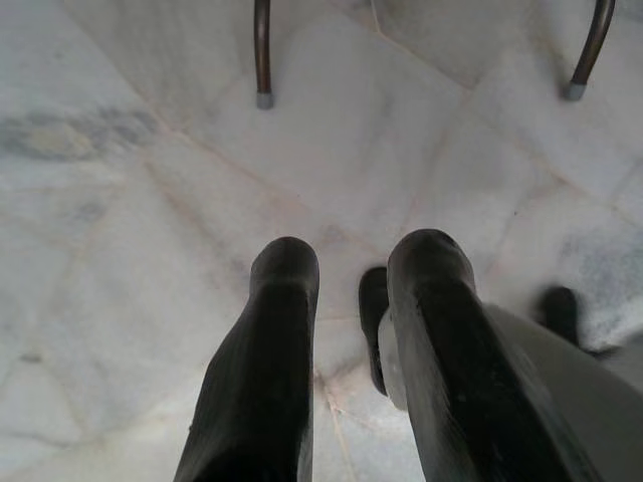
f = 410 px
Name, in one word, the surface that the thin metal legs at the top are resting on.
Floor
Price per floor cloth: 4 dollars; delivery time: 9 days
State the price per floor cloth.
The price per floor cloth is 4 dollars.
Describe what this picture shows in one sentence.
Two dark gripper fingers point out over a pale stone floor, with a person's dark shoes below and two thin metal legs near the top.
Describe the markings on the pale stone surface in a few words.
Grey and brownish marble-like veining
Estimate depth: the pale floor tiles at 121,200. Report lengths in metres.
0.593
